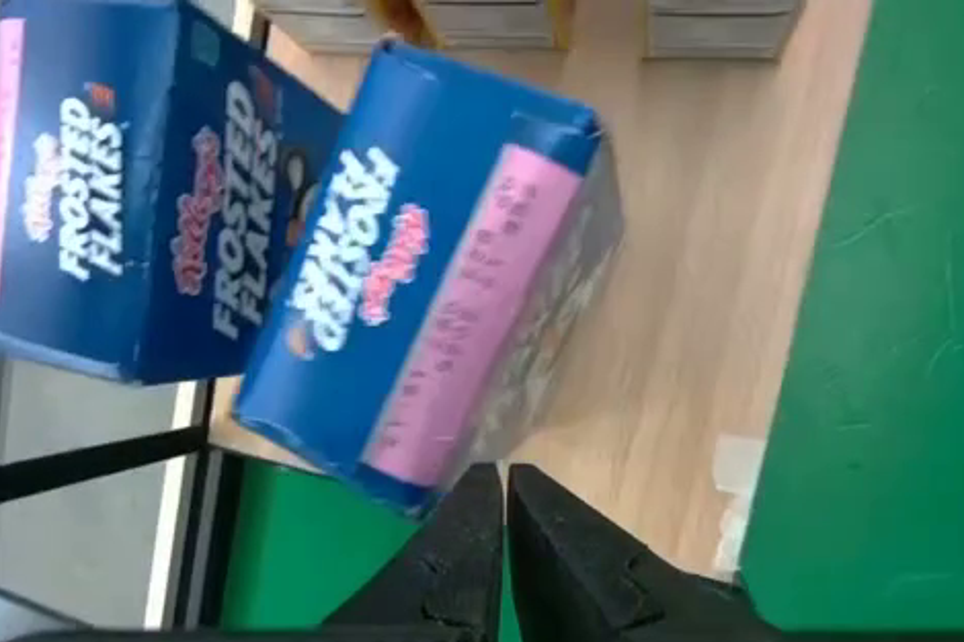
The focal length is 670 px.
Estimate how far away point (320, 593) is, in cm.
30.0
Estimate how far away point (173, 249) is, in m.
0.127
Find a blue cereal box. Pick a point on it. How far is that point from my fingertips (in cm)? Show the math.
Where the fingertips would meet: at (504, 492), depth ~ 11.0 cm
Blue cereal box: at (433, 294), depth ~ 10.3 cm
Forward = object depth - fingertip depth = 10.3 - 11.0 = -0.7 cm
Right of the fingertips ~ -1.1 cm
Down from the fingertips ~ -3.2 cm
Total distance = sqrt(forward**2 + right**2 + down**2) = sqrt((-0.7)**2 + (-1.1)**2 + (-3.2)**2) = 3.5 cm
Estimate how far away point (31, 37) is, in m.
0.121
